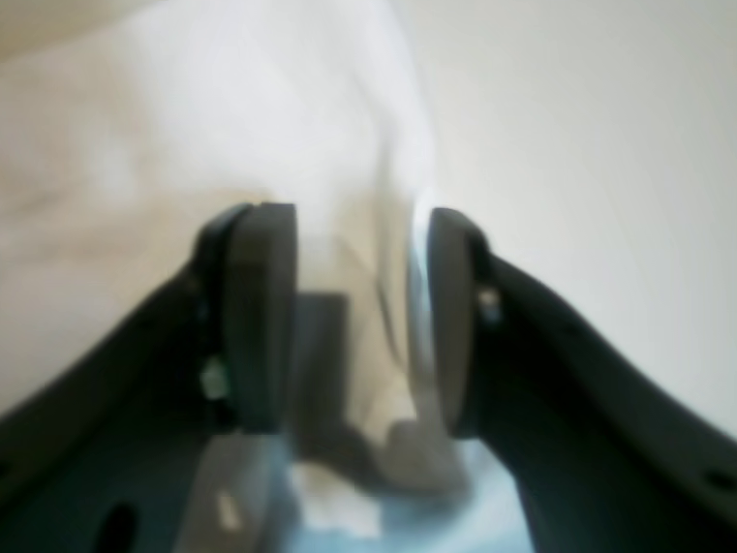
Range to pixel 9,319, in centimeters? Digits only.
12.6
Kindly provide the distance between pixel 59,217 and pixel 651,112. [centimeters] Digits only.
14.8
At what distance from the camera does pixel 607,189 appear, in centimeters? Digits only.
13.3
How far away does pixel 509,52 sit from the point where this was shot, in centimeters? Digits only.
13.2
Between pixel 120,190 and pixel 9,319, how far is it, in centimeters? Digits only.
4.1
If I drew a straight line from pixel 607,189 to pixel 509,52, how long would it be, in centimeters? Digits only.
4.1
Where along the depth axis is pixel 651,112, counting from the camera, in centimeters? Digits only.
13.4
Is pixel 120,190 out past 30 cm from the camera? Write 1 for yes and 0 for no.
0
